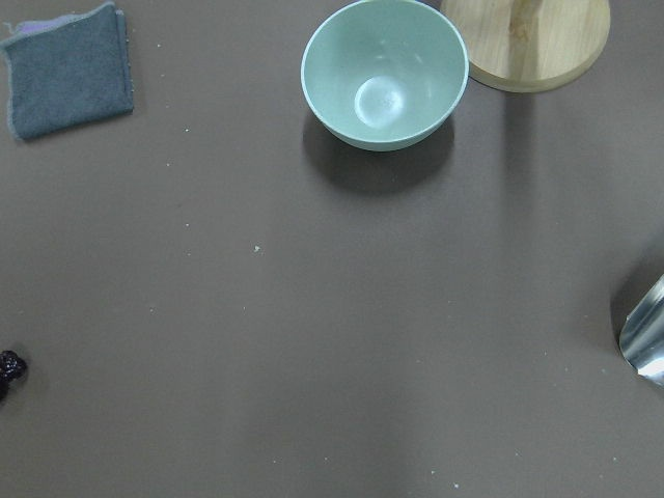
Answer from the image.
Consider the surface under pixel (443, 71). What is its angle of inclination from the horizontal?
~59°

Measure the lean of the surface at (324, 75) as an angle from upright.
~33°

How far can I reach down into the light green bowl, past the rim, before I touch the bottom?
~47 millimeters

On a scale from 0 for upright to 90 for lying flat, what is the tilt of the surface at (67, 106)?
~88°

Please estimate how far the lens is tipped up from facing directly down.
~15°

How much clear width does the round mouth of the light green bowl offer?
~125 millimeters

